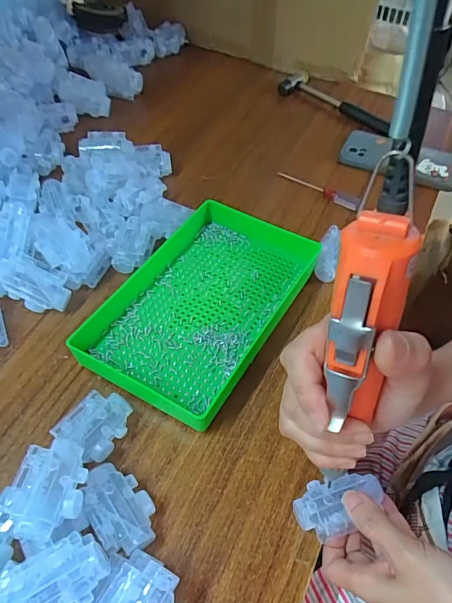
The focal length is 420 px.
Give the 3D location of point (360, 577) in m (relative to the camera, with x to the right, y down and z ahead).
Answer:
(0.094, 0.194, 0.256)

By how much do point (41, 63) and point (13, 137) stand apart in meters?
0.192

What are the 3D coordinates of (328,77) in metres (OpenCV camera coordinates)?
(0.171, -0.353, 0.772)

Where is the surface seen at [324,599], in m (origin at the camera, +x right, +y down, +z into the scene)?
(0.091, 0.275, 0.334)

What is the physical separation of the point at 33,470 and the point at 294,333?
0.896 feet

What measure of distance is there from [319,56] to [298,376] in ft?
2.907

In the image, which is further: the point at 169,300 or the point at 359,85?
the point at 359,85

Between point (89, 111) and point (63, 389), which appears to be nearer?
point (63, 389)

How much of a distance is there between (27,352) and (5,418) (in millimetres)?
72

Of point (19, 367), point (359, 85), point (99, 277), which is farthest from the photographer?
point (359, 85)

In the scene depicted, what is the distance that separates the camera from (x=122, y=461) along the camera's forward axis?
1.115 ft

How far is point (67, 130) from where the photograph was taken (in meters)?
0.667

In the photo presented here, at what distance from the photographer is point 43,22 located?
738 millimetres

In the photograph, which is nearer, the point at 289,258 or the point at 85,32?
the point at 289,258

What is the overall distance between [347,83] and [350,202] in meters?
0.310

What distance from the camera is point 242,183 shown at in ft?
1.973

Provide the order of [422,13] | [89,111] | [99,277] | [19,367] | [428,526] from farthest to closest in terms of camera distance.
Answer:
[89,111], [99,277], [19,367], [428,526], [422,13]

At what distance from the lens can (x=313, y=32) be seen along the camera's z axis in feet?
2.847

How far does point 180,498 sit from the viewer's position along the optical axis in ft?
1.051

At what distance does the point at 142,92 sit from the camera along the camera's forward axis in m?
0.723

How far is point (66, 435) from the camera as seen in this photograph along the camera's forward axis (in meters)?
0.329

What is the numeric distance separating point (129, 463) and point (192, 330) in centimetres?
14.3

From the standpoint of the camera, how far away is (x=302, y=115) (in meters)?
0.714
